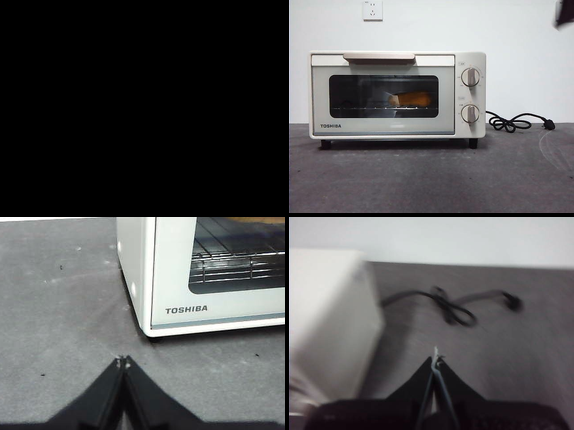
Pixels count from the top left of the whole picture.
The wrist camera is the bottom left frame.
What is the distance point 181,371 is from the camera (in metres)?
0.290

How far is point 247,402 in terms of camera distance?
26.4cm

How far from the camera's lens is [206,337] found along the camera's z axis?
331 mm

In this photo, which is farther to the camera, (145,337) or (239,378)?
(145,337)

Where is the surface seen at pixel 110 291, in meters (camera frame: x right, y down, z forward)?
(-0.044, -0.045, 0.404)

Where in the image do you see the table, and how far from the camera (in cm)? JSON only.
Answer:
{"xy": [8, 313], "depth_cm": 35.6}

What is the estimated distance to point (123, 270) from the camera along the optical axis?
405 millimetres

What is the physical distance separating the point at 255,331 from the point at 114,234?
356 mm

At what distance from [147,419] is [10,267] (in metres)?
0.446

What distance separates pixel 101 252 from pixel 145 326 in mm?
269

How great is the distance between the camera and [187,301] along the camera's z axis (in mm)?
275

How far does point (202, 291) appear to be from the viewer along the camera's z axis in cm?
27.1

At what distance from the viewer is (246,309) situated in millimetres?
294

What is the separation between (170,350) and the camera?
12.32 inches

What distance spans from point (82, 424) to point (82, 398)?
0.108 feet

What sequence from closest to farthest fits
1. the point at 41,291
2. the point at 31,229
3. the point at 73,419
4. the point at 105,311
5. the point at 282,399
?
the point at 73,419, the point at 282,399, the point at 105,311, the point at 41,291, the point at 31,229

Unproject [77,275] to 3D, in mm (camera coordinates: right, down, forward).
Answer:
(-98, -72, 437)

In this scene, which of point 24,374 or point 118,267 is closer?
point 24,374

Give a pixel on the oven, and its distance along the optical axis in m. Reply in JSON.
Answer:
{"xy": [170, 247], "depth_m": 0.237}
